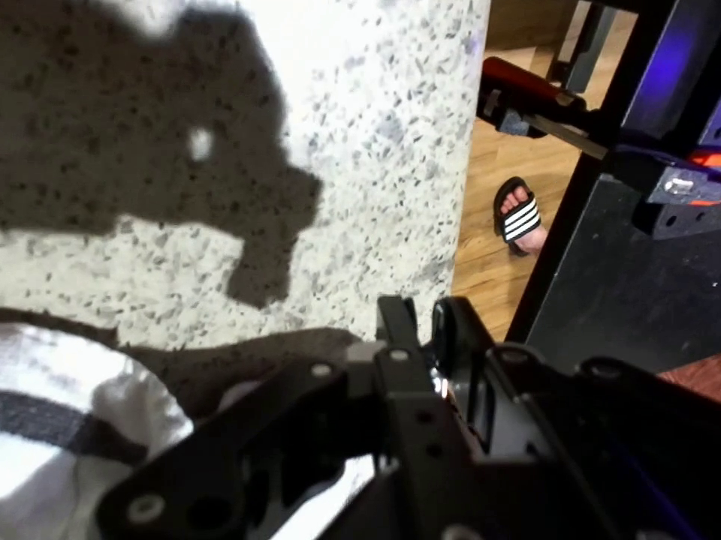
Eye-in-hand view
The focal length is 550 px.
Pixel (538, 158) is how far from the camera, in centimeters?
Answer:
168.5cm.
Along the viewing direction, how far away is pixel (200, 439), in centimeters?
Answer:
9.6cm.
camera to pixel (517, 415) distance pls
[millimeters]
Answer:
106mm.
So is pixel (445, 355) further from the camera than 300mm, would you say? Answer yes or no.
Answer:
No.
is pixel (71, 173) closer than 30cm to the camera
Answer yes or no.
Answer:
Yes.
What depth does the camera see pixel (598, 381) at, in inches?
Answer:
4.7in.
